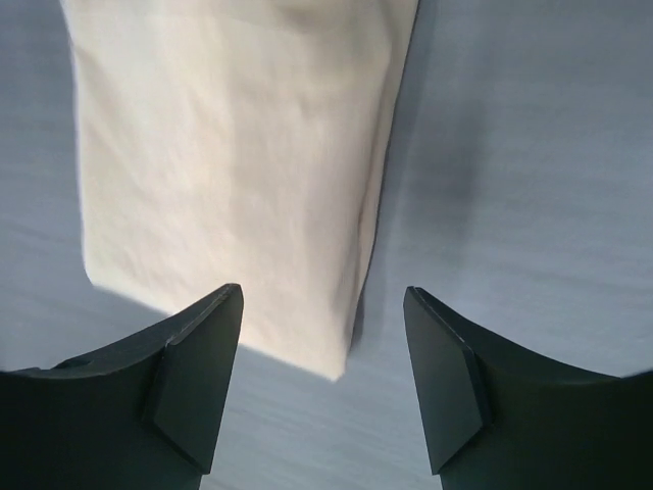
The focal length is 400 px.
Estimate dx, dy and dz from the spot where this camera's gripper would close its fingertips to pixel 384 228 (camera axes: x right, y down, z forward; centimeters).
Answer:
(3.3, -2.7, 6.7)

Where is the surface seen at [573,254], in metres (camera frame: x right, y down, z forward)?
(0.115, 0.005, 0.185)

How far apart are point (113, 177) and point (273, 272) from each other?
13.0cm

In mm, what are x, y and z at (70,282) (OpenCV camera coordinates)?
(-218, 32, 335)

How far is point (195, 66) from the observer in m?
0.211

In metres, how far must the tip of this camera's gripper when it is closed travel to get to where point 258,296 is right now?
0.095

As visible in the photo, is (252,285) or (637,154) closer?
(637,154)

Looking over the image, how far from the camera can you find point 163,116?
23.5cm

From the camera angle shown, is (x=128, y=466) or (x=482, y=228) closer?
(x=128, y=466)

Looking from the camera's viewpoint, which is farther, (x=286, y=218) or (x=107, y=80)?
(x=107, y=80)

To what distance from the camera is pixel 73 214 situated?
1.010ft

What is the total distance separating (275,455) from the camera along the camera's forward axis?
0.303 metres

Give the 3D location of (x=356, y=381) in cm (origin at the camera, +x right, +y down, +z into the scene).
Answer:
(1.8, 8.7, 25.3)

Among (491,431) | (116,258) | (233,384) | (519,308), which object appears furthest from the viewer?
(233,384)

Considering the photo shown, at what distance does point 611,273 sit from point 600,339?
0.113 feet

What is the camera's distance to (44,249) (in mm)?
336

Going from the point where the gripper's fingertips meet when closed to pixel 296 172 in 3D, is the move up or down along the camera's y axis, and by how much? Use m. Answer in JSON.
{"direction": "up", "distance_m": 0.055}

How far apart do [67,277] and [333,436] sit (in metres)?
0.254

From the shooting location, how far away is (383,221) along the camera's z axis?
0.216 metres

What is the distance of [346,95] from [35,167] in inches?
10.54

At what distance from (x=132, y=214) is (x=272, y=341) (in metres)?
0.126

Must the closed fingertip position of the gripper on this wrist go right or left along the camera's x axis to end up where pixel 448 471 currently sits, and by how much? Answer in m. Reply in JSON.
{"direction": "right", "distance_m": 0.031}

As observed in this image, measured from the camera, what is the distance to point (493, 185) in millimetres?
189

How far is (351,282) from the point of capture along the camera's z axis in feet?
0.726

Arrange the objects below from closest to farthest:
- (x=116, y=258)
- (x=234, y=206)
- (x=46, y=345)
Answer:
1. (x=234, y=206)
2. (x=116, y=258)
3. (x=46, y=345)

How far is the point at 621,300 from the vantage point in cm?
18.3

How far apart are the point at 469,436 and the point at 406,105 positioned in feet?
0.511
